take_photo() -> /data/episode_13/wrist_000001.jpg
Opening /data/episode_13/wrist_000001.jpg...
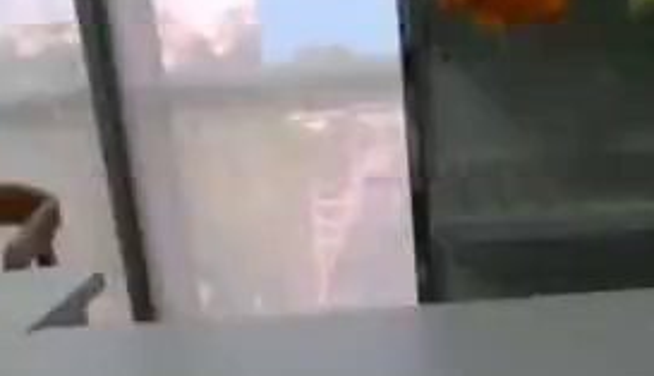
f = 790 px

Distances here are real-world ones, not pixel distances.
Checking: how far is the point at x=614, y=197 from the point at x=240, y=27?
3.1 feet
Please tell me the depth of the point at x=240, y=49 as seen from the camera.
5.9 feet
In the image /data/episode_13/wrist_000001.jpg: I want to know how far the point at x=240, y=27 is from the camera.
5.9 feet
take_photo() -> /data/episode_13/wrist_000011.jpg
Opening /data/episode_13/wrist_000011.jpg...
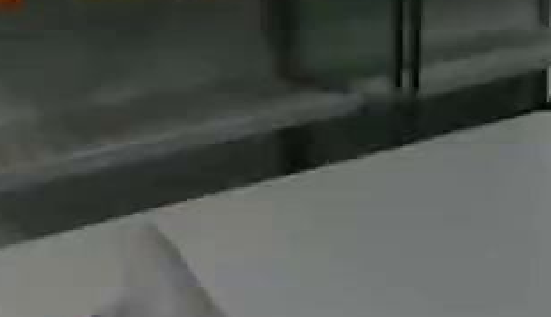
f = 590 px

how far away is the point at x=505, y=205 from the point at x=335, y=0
3.9 feet
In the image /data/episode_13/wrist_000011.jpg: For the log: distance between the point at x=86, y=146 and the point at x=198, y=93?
1.5 feet
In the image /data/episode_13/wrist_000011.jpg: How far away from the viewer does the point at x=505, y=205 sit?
1.9 feet
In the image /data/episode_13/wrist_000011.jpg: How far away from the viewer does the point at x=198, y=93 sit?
5.0 feet
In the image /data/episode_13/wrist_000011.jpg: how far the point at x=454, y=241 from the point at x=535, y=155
0.8 feet
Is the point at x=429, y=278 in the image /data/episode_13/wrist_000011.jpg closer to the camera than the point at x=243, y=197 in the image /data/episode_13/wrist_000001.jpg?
Yes
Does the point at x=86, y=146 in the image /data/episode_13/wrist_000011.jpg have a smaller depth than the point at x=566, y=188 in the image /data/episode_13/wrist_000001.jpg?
Yes
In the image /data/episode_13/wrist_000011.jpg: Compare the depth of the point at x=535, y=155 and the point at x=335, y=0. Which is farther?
The point at x=335, y=0
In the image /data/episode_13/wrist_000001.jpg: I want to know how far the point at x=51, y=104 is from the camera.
6.3 feet
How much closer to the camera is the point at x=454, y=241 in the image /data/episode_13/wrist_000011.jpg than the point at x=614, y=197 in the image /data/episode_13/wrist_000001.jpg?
2.4 feet
